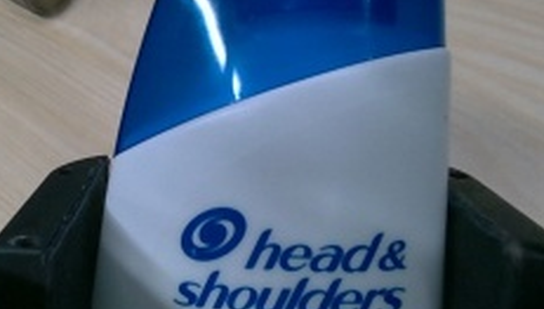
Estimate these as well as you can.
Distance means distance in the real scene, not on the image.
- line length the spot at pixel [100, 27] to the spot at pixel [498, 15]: 0.150 m
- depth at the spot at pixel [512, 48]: 0.186 m
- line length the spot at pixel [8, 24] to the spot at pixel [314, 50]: 0.182 m
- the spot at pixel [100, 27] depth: 0.203 m
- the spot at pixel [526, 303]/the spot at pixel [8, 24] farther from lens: the spot at pixel [8, 24]
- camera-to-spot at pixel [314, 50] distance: 0.076 m
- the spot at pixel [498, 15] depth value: 0.192 m
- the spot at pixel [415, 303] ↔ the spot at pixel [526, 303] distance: 0.015 m
